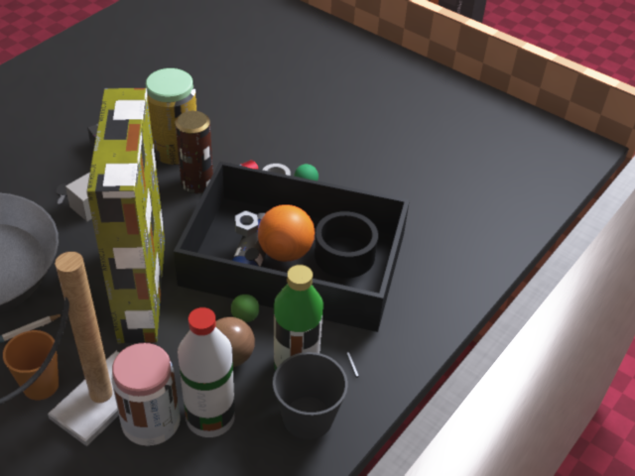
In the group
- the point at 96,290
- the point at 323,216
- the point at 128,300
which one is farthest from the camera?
the point at 323,216

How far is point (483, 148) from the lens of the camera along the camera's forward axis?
1513mm

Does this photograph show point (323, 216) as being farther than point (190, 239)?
Yes

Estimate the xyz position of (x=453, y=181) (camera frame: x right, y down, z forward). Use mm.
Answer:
(226, -93, 1449)

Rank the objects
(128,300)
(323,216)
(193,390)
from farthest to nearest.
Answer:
(323,216) > (128,300) > (193,390)

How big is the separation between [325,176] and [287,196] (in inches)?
4.55

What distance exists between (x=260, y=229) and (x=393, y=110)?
455mm

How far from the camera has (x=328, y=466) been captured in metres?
1.08

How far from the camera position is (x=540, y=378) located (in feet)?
3.08

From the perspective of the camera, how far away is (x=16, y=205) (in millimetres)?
1321

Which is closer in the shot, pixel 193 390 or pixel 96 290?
pixel 193 390

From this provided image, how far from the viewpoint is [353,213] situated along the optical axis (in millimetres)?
1314

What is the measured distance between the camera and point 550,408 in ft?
3.81

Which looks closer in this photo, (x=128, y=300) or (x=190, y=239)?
(x=128, y=300)

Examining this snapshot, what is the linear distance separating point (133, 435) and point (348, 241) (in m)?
0.46

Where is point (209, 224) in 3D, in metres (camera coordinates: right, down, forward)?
(-0.167, -0.021, 1.345)

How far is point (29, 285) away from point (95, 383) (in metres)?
0.25

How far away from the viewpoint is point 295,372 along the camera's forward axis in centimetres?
110.6

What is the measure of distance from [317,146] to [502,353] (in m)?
0.86

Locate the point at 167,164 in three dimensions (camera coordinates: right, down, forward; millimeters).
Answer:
(-252, -124, 1451)

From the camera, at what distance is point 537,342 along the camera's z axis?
80.2 centimetres

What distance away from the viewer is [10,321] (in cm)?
120.8

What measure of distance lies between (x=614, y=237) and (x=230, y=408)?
0.50 meters
